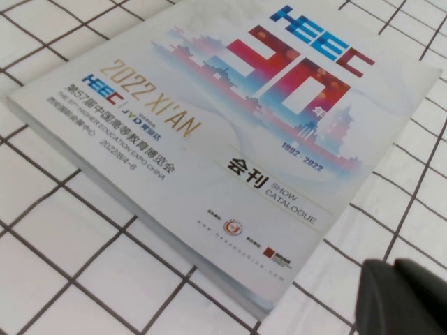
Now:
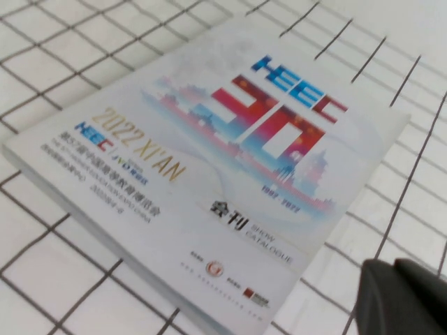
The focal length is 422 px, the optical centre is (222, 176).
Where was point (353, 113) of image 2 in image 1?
[380, 67]
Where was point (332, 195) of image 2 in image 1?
[358, 152]
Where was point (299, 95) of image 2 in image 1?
[322, 47]
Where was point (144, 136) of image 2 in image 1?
[155, 89]
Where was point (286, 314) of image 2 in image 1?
[308, 274]
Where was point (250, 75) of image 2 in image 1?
[269, 26]
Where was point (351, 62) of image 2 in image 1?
[378, 13]
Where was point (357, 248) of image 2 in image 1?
[383, 209]
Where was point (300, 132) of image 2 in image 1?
[323, 86]
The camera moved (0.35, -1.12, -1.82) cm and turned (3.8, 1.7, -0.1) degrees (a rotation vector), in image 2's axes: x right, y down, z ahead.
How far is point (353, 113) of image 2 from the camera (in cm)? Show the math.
In image 1: (380, 67)
Lens distortion: small
With the camera's turn undone = (380, 67) rotated by (-3.8, -1.7, 0.1) degrees = (364, 98)
Shift in y = 98 - 113 = -15 px
Pixels from centre = 98 - 176 = -78 px
Depth = (focal length * move down - pixels from centre * move ahead) / shift = (422 * (-1.12) - (-78) * (-1.82)) / (-15) = (-472.64 - 141.96) / (-15) = -614.6 / (-15) = 41.0 cm
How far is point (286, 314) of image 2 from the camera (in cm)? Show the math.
In image 1: (308, 274)
Lens distortion: small
With the camera's turn undone = (308, 274) rotated by (-3.8, -1.7, 0.1) degrees = (296, 304)
Shift in x = 296 - 286 = 10 px
Pixels from centre = 296 - 222 = 74 px
Depth = (focal length * move right - pixels from centre * move ahead) / shift = (422 * 0.35 - 74 * (-1.82)) / 10 = (147.7 - (-134.68)) / 10 = 282.38 / 10 = 28.2 cm
